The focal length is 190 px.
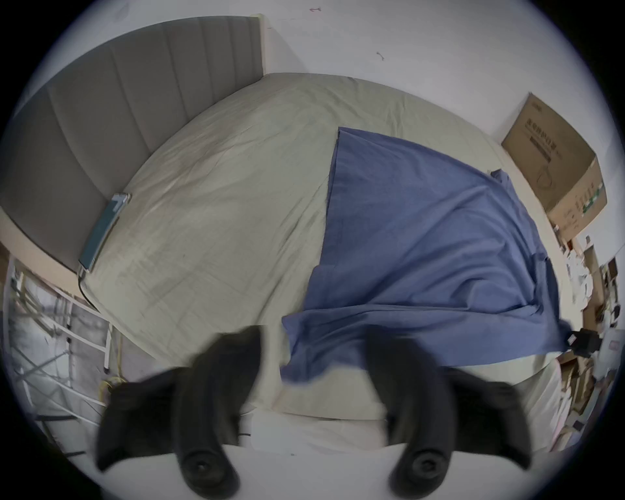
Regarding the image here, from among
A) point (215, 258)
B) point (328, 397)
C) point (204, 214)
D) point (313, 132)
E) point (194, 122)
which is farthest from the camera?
point (194, 122)

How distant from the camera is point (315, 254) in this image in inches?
7.77

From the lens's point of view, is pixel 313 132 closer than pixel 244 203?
No

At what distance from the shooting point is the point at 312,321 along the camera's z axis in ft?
0.535

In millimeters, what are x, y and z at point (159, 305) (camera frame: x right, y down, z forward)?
(-169, 61, 154)

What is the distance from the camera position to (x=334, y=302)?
17.6cm

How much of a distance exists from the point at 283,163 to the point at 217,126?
0.243m

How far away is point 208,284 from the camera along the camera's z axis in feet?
0.564

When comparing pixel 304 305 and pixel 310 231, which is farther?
pixel 310 231

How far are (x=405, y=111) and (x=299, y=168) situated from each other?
504mm

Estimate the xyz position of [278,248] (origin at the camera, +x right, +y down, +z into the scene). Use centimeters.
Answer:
(-3.7, -0.2, 19.6)

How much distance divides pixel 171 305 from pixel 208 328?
0.054 m

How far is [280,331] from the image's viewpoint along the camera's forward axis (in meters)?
0.158

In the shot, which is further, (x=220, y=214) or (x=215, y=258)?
(x=220, y=214)

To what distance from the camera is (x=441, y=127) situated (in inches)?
17.03

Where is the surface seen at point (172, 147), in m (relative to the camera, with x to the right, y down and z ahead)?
(-0.313, -0.232, 0.293)

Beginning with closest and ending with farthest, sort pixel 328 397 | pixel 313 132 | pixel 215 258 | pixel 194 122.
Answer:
pixel 328 397 < pixel 215 258 < pixel 313 132 < pixel 194 122

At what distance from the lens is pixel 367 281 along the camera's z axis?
186 mm

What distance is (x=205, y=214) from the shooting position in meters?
0.212

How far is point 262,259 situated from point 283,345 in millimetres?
89

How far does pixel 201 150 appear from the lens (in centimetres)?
27.8

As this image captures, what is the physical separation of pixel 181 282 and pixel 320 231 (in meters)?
0.169

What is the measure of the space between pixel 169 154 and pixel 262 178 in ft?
0.839
